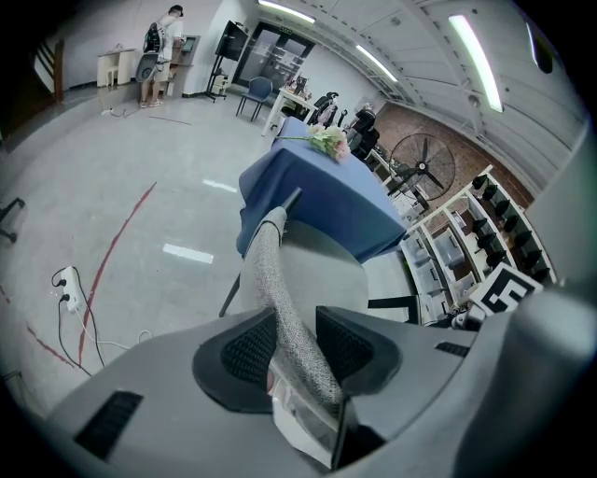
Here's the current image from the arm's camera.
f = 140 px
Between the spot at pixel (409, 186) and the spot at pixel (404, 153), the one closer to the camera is the spot at pixel (409, 186).
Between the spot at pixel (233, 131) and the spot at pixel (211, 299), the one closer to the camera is the spot at pixel (211, 299).
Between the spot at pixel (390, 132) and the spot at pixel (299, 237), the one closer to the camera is the spot at pixel (299, 237).
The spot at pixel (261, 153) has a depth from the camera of 1.6m.
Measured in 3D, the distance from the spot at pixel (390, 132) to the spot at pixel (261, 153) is 4.1m.
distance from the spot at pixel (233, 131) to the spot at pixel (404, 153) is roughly 3.9m
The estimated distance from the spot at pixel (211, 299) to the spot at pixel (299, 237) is 0.6m.
